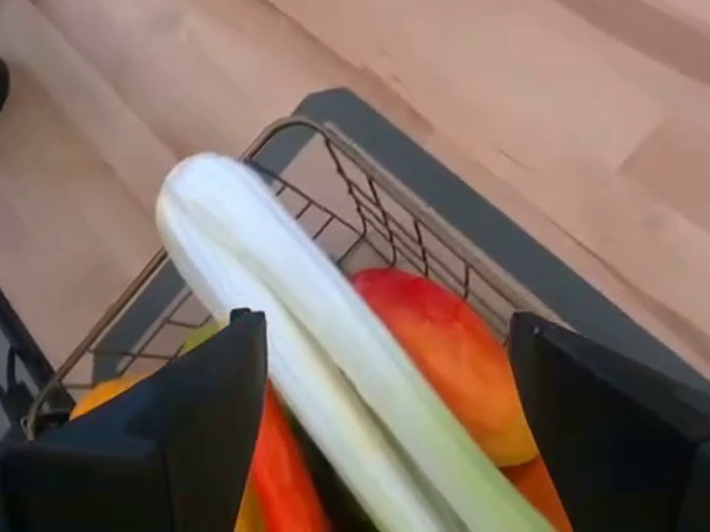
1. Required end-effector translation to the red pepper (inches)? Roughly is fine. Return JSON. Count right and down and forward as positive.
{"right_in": -1, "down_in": 4, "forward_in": 2}
